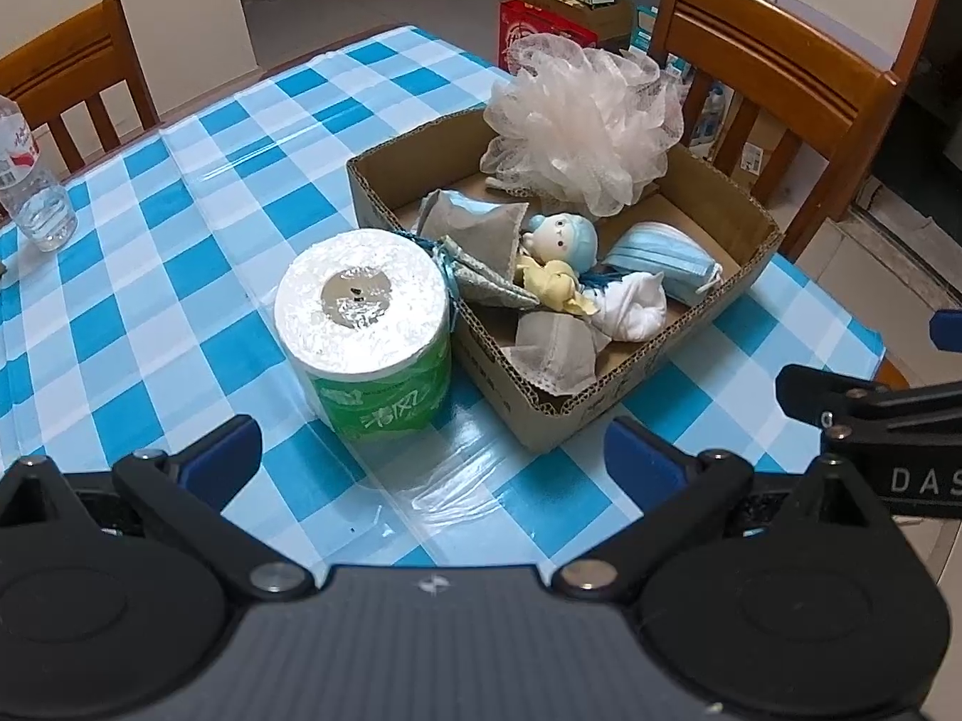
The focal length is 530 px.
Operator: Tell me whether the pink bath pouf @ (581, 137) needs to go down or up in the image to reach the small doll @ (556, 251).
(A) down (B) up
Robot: A
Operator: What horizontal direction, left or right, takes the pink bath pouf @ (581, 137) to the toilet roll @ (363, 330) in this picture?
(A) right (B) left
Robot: B
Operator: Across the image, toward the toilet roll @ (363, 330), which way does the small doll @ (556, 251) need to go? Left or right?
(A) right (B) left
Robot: B
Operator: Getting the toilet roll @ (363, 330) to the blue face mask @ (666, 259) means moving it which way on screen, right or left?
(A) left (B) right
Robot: B
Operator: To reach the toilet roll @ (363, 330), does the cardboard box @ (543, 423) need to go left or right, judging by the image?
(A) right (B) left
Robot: B
